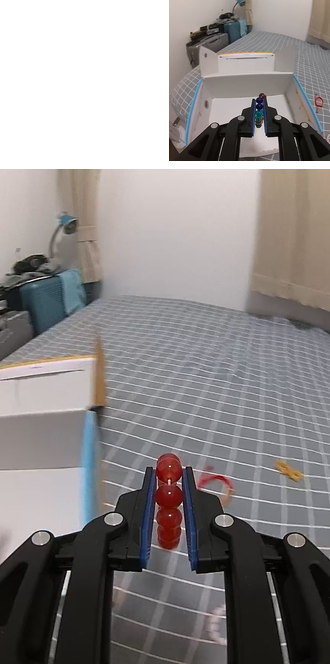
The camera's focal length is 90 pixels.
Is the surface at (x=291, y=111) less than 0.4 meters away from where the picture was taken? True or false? true
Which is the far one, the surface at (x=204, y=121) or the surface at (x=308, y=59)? the surface at (x=308, y=59)
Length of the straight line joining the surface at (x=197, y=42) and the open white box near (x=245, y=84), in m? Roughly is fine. 0.71 meters
